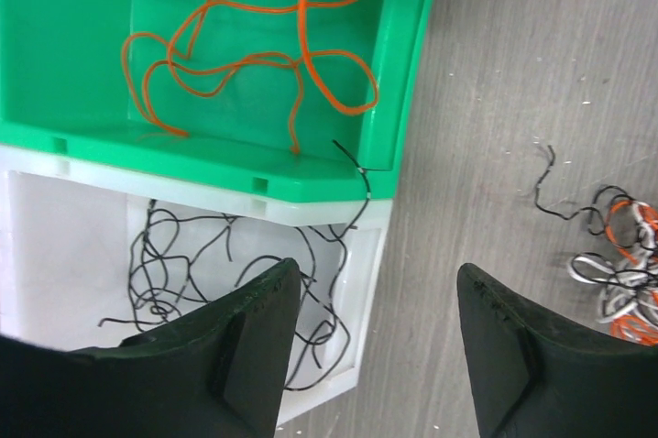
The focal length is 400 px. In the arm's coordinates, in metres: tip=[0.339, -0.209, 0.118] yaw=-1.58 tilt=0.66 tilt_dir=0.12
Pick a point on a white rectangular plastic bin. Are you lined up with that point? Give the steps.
White rectangular plastic bin: at (71, 203)
Spot straight below the gripper: (391, 225)
Gap right in the image ≈ -0.170 m
Gap up in the image ≈ 0.014 m
Image right, in the arm's axes = (cos(yaw), sin(yaw)) = (cos(-1.58), sin(-1.58)) = (-0.009, -1.000)
Image up, in the arm's axes = (-sin(yaw), cos(yaw)) = (1.000, -0.009)
Move = gap right × image right + gap up × image up = -0.170 × (-0.009, -1.000) + 0.014 × (1.000, -0.009) = (0.016, 0.170) m
Target = tip + move = (0.339, -0.209) + (0.016, 0.170) = (0.355, -0.039) m
Distance to move = √(0.016² + 0.170²) = 0.171 m
Lined up (within 0.02 m)? 0.171 ≥ 0.02, so no
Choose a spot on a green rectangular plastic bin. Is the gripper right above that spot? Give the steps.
Green rectangular plastic bin: at (67, 113)
Spot straight below the gripper: (391, 225)
Gap right in the image ≈ -0.162 m
Gap up in the image ≈ 0.061 m
Image right, in the arm's axes = (cos(yaw), sin(yaw)) = (cos(-1.58), sin(-1.58)) = (-0.009, -1.000)
Image up, in the arm's axes = (-sin(yaw), cos(yaw)) = (1.000, -0.009)
Move = gap right × image right + gap up × image up = -0.162 × (-0.009, -1.000) + 0.061 × (1.000, -0.009) = (0.062, 0.161) m
Target = tip + move = (0.339, -0.209) + (0.062, 0.161) = (0.401, -0.048) m
Distance to move = √(0.062² + 0.161²) = 0.173 m
Lined up (within 0.02 m)? 0.173 ≥ 0.02, so no
